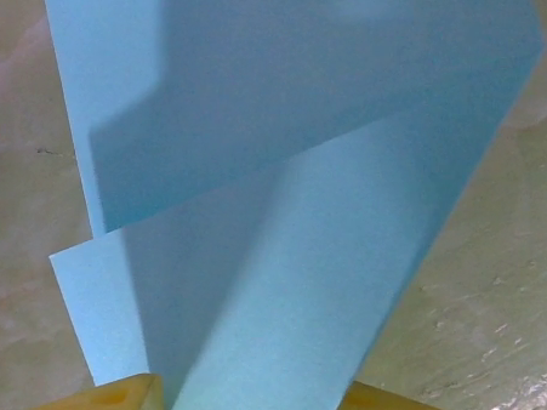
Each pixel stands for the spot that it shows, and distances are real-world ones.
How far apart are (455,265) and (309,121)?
4.8cm

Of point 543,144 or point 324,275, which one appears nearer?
point 324,275

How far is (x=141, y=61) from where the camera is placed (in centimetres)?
12.0

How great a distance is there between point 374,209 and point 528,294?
0.052m

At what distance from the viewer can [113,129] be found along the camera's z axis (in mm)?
120

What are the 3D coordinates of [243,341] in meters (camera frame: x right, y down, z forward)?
(-0.006, 0.025, 0.086)

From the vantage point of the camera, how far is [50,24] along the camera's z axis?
0.129m

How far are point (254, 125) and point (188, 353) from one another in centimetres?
5.4

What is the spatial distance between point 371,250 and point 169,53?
7.2 centimetres

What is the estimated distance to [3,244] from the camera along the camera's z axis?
4.87 inches

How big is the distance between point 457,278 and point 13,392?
11.7 centimetres

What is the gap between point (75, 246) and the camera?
0.385 ft

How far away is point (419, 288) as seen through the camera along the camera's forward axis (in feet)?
0.376

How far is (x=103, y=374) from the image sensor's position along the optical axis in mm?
110

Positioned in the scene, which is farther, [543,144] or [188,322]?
[543,144]

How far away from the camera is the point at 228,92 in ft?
0.380

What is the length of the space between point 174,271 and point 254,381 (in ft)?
0.090

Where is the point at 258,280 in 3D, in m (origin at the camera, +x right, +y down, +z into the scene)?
(-0.003, 0.014, 0.087)

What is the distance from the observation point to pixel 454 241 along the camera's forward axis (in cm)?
11.5

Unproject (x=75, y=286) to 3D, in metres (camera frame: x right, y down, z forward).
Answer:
(-0.050, 0.021, 0.115)
